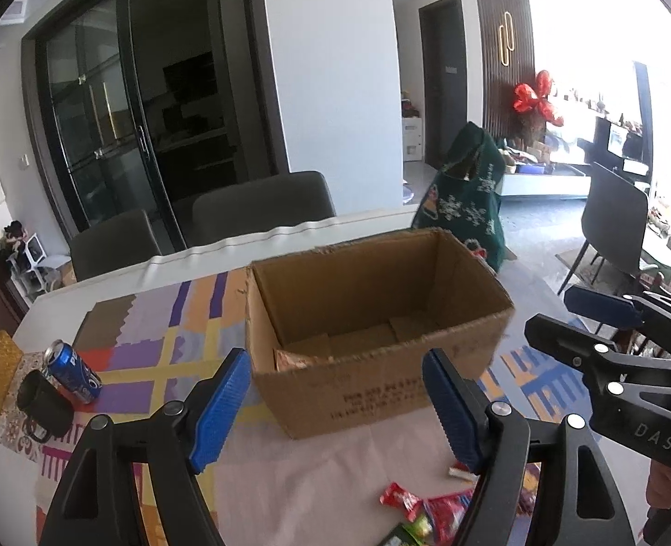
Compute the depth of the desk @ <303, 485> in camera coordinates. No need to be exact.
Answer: 24 cm
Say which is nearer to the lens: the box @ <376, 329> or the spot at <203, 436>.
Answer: the spot at <203, 436>
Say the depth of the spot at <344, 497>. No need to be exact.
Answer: 22 cm
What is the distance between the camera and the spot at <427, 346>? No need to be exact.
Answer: 20 cm
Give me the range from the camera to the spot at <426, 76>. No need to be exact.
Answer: 269 cm
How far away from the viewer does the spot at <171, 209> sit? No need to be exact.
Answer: 140 cm
